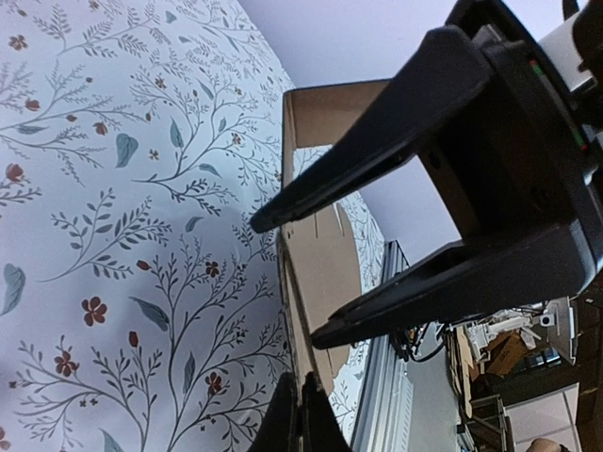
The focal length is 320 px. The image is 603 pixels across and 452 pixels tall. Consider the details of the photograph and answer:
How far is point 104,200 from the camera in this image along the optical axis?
0.604 ft

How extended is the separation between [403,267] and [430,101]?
0.693m

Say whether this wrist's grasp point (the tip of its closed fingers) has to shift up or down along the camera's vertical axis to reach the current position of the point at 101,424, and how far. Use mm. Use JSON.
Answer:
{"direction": "down", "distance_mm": 55}

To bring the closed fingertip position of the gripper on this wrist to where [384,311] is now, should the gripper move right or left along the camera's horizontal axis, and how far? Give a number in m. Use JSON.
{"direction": "right", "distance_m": 0.022}

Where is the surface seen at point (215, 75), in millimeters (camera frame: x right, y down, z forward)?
(-103, -178, 358)

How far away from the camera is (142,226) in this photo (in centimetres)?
20.3

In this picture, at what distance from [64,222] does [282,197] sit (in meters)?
0.150

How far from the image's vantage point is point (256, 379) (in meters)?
0.233

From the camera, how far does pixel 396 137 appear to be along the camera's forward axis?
0.074 metres

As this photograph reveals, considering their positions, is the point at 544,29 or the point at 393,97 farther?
the point at 544,29

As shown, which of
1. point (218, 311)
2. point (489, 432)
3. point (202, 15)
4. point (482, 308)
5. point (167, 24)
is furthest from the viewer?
point (489, 432)

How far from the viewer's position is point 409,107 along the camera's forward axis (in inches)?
2.86

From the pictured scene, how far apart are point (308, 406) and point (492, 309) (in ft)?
0.171

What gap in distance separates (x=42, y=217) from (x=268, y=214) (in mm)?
148

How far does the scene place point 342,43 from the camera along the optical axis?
586mm

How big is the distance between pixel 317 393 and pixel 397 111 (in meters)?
0.075

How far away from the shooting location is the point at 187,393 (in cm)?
17.9

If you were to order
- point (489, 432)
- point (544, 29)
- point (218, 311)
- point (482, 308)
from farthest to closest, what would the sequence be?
1. point (489, 432)
2. point (544, 29)
3. point (218, 311)
4. point (482, 308)

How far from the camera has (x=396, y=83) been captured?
0.240 ft

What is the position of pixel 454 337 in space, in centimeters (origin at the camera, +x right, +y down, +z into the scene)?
(48.2, 36.2, 87.3)

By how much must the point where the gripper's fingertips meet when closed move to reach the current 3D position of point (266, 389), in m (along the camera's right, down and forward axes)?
(-0.027, 0.084, 0.143)

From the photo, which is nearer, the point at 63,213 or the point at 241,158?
the point at 63,213

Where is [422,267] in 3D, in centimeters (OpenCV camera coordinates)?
(4.3, 1.6, 10.6)

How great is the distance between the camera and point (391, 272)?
0.630m

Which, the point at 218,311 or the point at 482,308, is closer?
the point at 482,308

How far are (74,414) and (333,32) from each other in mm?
696

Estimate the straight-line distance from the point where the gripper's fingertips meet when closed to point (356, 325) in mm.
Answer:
31
